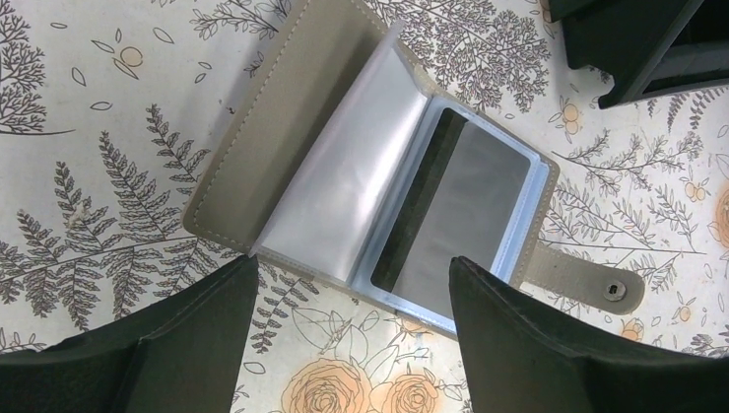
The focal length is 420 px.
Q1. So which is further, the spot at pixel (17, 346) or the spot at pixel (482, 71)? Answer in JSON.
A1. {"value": "spot at pixel (482, 71)"}

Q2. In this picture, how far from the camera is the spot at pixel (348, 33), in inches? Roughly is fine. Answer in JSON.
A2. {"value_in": 7}

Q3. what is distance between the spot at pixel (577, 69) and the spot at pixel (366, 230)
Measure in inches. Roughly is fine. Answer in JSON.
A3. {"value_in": 6}

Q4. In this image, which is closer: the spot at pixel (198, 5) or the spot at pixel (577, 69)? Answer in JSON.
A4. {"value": "spot at pixel (198, 5)"}

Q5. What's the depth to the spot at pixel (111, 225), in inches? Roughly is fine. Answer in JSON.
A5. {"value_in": 6}

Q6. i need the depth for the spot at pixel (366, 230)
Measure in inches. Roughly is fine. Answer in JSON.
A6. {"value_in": 7}

